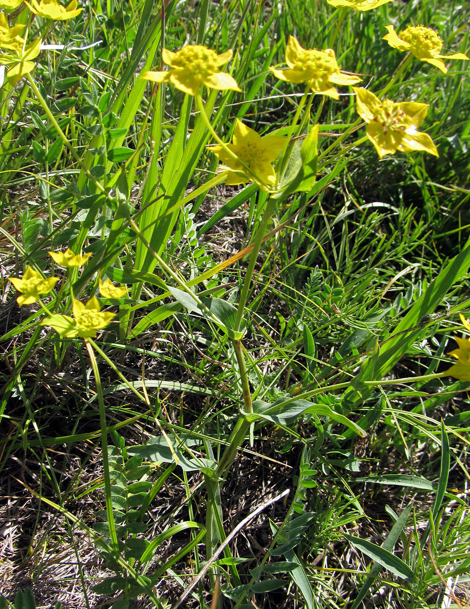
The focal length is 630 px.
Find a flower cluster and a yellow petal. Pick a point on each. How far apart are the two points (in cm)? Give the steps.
Flower cluster: at (80, 310), depth ≈ 17.8 cm
Yellow petal: at (418, 143), depth ≈ 18.1 cm
Gap across the image ≈ 10.7 cm
Depth gap = 18.1 − 17.8 = 0.3 cm
Straight-line distance = √(gap across the image² + depth gap²) = √(10.7² + 0.3²) = 10.7 cm
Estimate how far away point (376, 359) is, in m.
0.232
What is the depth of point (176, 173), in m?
0.232
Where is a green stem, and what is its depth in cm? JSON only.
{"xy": [103, 446], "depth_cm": 17.8}
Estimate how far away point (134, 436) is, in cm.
24.5
